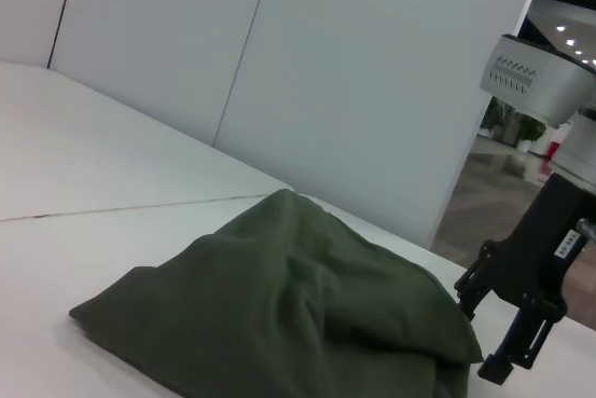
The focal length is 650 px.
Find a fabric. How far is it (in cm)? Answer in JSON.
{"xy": [282, 315], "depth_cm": 41.8}
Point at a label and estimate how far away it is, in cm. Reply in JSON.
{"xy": [572, 237], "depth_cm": 48.1}
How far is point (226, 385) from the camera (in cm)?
39.2
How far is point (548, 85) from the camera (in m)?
0.476
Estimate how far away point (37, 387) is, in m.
0.348
